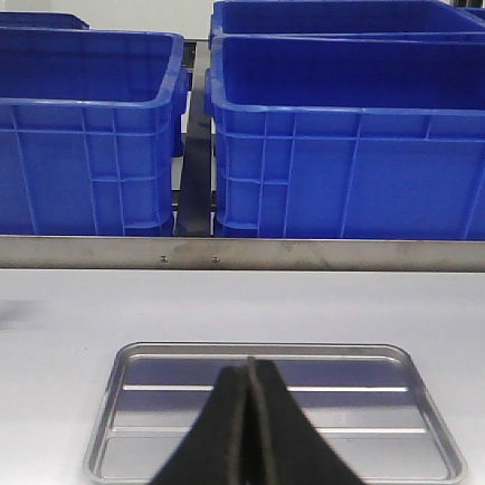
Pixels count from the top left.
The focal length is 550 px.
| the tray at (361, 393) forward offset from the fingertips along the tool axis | 0.256 m |
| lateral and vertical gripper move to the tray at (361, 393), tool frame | right 0.088 m; down 0.173 m |
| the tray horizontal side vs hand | right |
